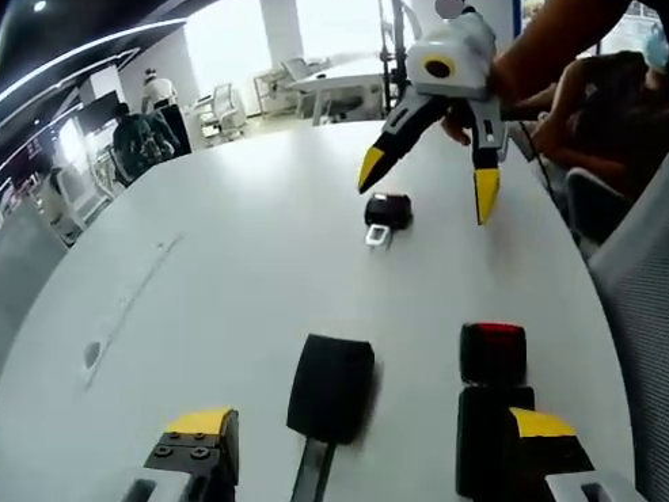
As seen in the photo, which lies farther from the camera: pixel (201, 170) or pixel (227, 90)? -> Pixel (227, 90).
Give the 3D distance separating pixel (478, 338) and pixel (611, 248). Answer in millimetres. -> 208 millimeters.
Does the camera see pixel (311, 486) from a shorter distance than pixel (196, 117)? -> Yes.
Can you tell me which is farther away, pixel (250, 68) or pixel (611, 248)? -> Pixel (250, 68).
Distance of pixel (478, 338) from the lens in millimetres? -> 179 millimeters.
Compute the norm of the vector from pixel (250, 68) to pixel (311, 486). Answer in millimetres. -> 5109 millimeters.
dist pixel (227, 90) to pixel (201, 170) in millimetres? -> 4081 millimeters.
